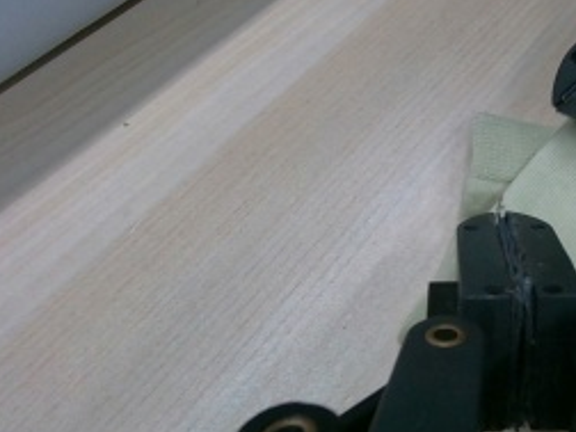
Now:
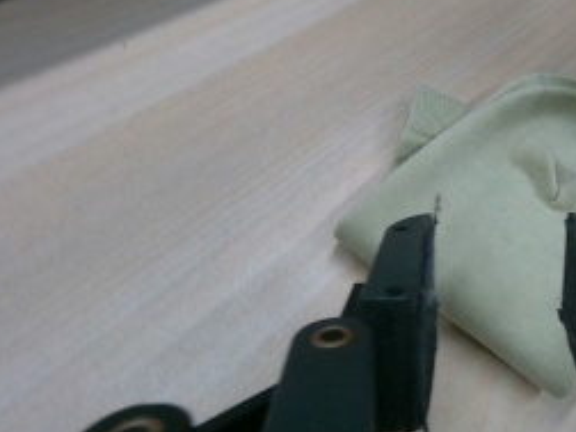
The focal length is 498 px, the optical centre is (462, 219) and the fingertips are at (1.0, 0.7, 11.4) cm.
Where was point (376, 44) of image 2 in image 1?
[415, 55]
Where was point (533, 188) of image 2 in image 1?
out of view
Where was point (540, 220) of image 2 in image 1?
out of view
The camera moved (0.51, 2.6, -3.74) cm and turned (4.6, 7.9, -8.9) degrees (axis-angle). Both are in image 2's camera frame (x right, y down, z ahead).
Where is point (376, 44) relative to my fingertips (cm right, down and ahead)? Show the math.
Same point in image 1: (415, 55)
Lens distortion: small
Without the rotation = (415, 55) rotated by (-4.6, -7.9, 8.9) degrees = (370, 85)
Disparity in y = 85 - 44 = 41 px
Pixels from centre = 85 - 219 = -134 px
Depth = (focal length · move down - pixels from centre · move ahead) / disparity = (498 · 2.6 - (-134) · (-3.74)) / 41 = (1294.8 - 501.16) / 41 = 793.64 / 41 = 19.4 cm
Right of the camera = (x - centre x) · depth / focal length = (376 - 462) · 19.4 / 498 = -3.4 cm
Down from the camera = (y - centre y) · depth / focal length = (44 - 219) · 19.4 / 498 = -6.8 cm
From the fingertips = (right, down, depth) - fingertips = (-3.4, -6.8, 19.4) - (1.0, 0.7, 11.4) = (-4.4, -7.5, 8.0) cm
If I closed now, would that point be between the fingertips? no
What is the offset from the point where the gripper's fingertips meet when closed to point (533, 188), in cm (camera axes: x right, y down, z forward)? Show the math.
Same point in image 1: out of view, so can't triangulate
Depth by eye ≈ 16.1 cm
Right of the camera = (x - centre x) · depth / focal length = (533 - 462) · 16.1 / 498 = 2.3 cm
Down from the camera = (y - centre y) · depth / focal length = (188 - 219) · 16.1 / 498 = -1.0 cm
From the fingertips = (right, down, depth) - fingertips = (2.3, -1.0, 16.1) - (1.0, 0.7, 11.4) = (1.3, -1.7, 4.7) cm
If I closed now, would that point be between the fingertips? no
